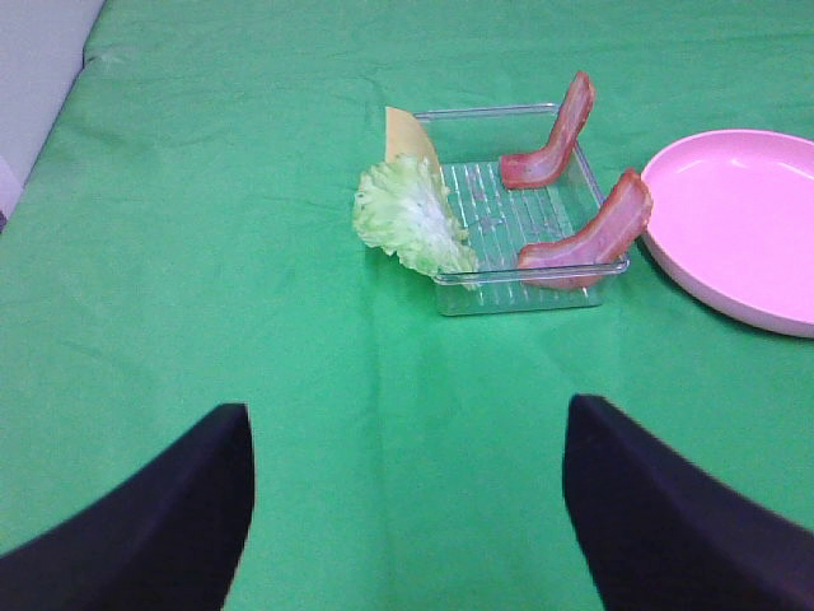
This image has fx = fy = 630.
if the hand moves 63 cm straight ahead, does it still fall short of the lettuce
No.
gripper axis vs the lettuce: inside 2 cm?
No.
